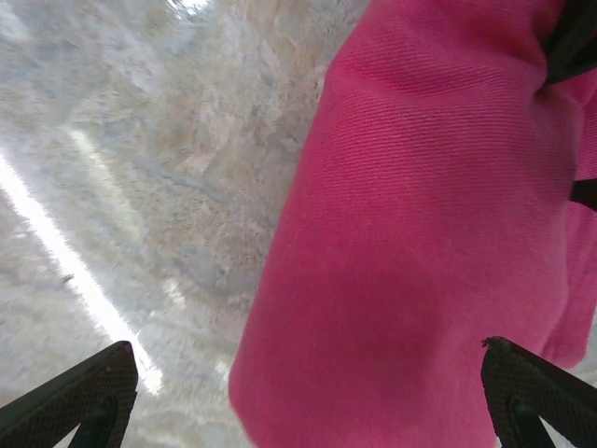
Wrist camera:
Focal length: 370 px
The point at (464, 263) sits 5 in from the camera.
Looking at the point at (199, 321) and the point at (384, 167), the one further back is the point at (199, 321).
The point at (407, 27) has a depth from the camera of 5 in.
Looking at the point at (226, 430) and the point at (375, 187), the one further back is the point at (226, 430).
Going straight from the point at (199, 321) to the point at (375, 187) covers 4 in.
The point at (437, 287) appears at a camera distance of 5 in.
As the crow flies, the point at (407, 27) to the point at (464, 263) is 3 in.
